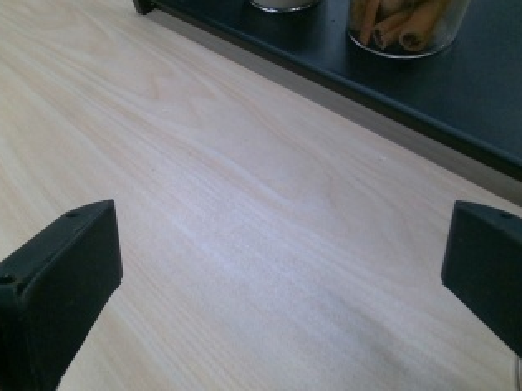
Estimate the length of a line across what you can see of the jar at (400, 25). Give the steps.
Real size ≈ 6.1 cm
Edges: (348, 25), (459, 25)
Size in the image = 459 − 348 = 111 px
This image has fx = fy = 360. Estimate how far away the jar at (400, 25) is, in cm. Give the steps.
Depth = focal length × real size ÷ size in the image = 360 × 6.1 ÷ 111 = 19.8 cm
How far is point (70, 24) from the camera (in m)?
0.295
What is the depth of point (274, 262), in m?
0.158
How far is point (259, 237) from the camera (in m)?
0.165
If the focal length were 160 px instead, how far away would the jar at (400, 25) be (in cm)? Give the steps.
Depth = focal length × real size ÷ size in the image = 160 × 6.1 ÷ 111 = 8.8 cm
